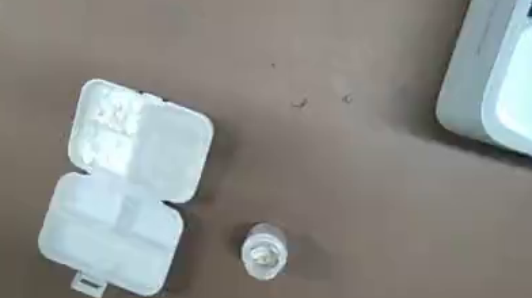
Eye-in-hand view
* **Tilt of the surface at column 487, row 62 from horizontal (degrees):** 88
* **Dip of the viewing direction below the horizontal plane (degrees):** 84
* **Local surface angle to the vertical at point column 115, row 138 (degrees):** 83
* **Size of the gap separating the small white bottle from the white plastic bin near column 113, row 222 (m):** 0.051
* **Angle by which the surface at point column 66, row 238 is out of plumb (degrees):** 76
